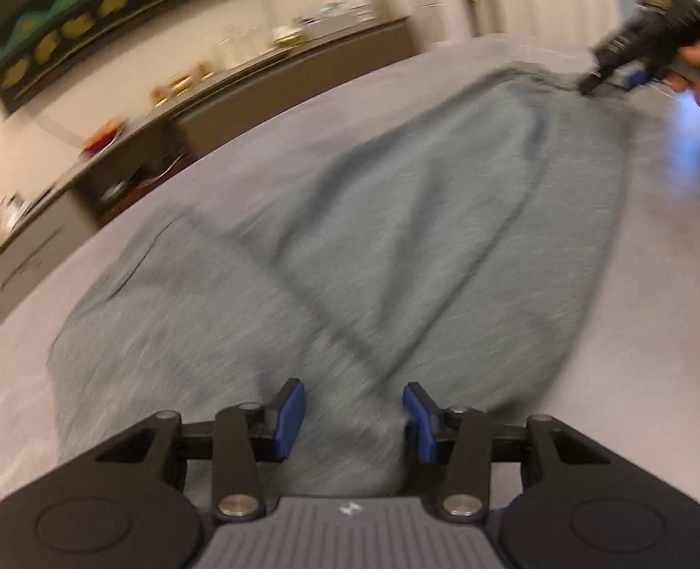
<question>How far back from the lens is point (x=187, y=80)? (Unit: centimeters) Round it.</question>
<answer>Approximately 132 cm.</answer>
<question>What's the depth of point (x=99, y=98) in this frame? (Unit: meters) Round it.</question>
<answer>About 1.18 m from the camera.</answer>
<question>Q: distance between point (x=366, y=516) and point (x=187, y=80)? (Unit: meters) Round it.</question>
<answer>Close to 1.70 m.</answer>
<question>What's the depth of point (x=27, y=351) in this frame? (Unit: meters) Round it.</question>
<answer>It's 0.29 m away.</answer>
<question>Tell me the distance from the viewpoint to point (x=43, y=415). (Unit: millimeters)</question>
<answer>211 mm from the camera.</answer>
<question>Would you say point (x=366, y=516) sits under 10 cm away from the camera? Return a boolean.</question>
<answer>true</answer>
